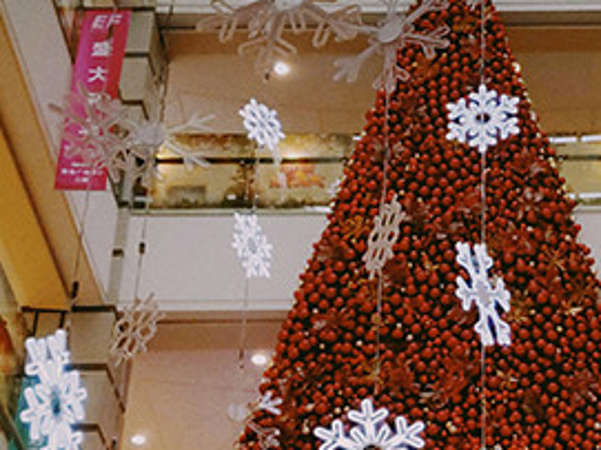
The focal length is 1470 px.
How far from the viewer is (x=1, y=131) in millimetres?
11766

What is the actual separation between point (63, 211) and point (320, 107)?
3.42 meters

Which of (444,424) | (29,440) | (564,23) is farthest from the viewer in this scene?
(564,23)

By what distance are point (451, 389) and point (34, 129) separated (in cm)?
414

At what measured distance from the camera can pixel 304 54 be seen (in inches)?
576

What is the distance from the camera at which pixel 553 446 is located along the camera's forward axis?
30.5ft

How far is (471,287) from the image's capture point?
9.65 meters

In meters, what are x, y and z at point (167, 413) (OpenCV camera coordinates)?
(-1.33, 1.90, 14.98)

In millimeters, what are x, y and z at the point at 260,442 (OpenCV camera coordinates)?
(-265, 1431, 9715)

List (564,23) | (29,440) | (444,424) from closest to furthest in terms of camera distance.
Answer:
(444,424) < (29,440) < (564,23)

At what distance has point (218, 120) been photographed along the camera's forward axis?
49.7ft

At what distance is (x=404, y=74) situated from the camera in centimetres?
755

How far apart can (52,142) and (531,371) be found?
14.4 feet

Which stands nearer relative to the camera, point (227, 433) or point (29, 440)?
point (29, 440)

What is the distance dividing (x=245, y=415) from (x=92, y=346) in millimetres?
3813

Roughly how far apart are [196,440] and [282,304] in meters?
2.06

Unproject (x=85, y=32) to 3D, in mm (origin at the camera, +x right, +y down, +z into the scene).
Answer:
(-1532, -1383, 11134)

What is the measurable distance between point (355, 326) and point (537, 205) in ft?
5.27

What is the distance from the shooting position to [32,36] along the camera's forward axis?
449 inches

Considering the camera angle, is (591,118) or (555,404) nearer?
(555,404)

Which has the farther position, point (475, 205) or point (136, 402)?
point (136, 402)

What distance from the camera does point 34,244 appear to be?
12.8 meters

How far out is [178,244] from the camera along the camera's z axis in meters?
14.2
